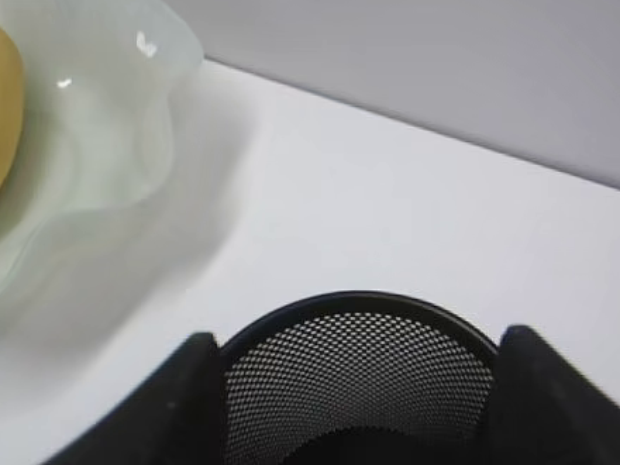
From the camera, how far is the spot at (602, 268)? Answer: ~266 millimetres
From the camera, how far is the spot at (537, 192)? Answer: ~289 millimetres
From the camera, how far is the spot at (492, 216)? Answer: ~283 millimetres
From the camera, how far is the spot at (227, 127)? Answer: ~319 millimetres
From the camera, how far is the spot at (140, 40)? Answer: ~330 millimetres
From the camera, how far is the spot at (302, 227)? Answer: ~287 millimetres
